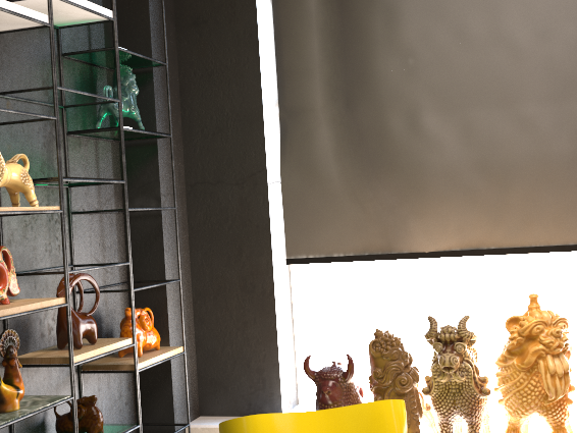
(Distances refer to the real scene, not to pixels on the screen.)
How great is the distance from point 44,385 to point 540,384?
1.92 m

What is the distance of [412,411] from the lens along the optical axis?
3.61 meters

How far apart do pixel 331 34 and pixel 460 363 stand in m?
1.72

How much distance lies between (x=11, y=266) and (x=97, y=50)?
107cm

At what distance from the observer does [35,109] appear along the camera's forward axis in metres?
3.61

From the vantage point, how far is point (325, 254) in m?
4.34

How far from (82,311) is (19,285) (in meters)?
0.47

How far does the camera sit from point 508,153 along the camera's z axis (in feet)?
13.4

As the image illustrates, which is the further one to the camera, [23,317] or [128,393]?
[128,393]

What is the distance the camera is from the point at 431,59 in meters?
4.16

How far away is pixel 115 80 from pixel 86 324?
3.83 feet

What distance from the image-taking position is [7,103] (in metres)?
3.43

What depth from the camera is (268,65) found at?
4537 millimetres

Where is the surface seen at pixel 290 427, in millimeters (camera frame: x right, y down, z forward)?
(5, 703, 3013)

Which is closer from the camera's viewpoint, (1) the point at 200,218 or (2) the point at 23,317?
(2) the point at 23,317

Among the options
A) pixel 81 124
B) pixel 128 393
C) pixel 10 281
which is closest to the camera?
pixel 10 281

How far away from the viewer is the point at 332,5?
4312 mm

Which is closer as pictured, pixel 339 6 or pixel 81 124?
pixel 81 124

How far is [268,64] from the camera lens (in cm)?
454

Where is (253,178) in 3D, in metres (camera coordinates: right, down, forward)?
(-0.17, -0.19, 4.43)

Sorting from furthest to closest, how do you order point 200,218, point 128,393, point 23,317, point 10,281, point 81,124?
point 200,218
point 128,393
point 81,124
point 23,317
point 10,281

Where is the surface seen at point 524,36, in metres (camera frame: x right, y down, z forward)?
(1.06, -0.81, 4.05)

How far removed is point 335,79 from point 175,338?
4.79 feet
